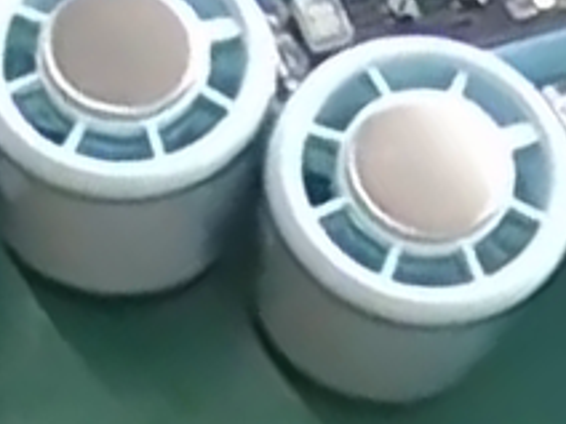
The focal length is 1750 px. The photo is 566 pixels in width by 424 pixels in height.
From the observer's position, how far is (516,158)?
0.33m

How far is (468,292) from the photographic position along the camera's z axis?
0.32m

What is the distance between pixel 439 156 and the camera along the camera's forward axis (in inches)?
12.66

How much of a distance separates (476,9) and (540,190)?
52 mm

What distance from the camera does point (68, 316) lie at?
0.38m

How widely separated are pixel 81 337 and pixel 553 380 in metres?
0.10

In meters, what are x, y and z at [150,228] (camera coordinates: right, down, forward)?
(-0.027, 0.003, 0.364)

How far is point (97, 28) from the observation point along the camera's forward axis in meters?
0.33

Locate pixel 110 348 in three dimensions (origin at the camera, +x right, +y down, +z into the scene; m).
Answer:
(-0.037, 0.029, 0.380)

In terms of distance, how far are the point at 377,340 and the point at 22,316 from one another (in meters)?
0.08

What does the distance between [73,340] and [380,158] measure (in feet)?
0.31

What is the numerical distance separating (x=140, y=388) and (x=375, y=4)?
0.313 ft

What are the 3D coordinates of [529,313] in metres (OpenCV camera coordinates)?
(0.052, 0.021, 0.373)

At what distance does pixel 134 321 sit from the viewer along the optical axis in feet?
1.25

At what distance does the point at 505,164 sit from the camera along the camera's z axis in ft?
1.07

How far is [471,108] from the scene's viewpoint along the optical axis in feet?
1.09

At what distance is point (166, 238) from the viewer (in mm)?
366
